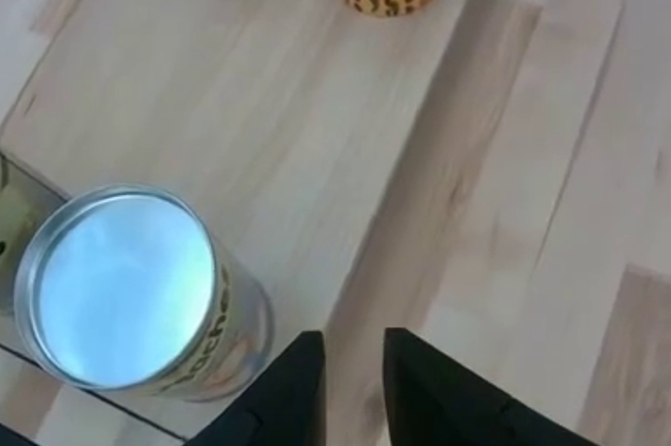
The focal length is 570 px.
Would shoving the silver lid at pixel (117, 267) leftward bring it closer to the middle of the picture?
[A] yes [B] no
B
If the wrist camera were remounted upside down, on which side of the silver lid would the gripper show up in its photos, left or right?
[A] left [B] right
A
